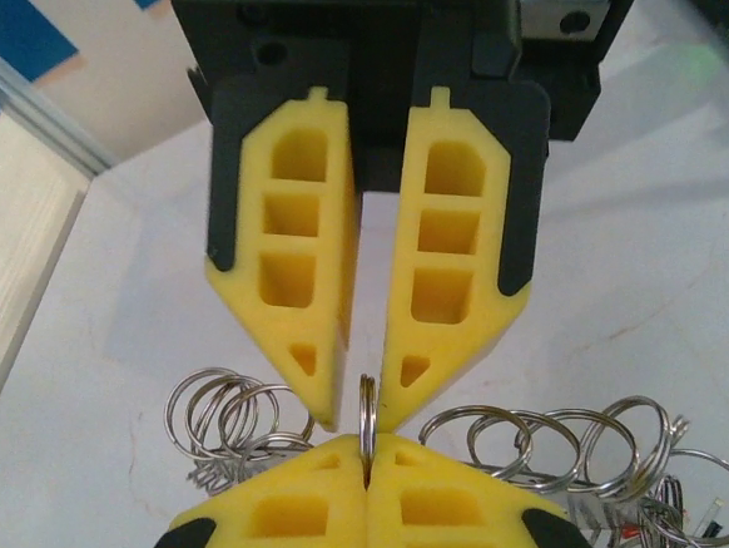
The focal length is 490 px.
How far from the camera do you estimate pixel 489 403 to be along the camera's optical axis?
275mm

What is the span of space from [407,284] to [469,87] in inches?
1.56

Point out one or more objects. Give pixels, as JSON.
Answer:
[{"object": "keyring", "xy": [367, 410]}]

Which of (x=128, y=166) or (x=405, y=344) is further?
(x=128, y=166)

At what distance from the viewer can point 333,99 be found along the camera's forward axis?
99 mm

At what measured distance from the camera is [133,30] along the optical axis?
62.0cm

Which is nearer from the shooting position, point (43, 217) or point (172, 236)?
point (172, 236)

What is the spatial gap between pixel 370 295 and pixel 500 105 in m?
0.27

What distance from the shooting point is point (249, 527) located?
2.46 inches

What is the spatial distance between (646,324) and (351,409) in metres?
0.18

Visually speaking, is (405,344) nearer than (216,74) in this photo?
Yes

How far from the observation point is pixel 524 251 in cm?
9.2

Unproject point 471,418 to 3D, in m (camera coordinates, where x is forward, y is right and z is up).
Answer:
(0.273, 0.060, -0.080)

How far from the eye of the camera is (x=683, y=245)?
27.3 cm

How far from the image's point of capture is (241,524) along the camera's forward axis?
0.06 meters

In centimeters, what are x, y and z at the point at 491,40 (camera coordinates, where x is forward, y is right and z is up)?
(9.6, 2.5, 4.5)

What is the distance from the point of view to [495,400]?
274 mm

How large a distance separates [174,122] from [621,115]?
2.010ft
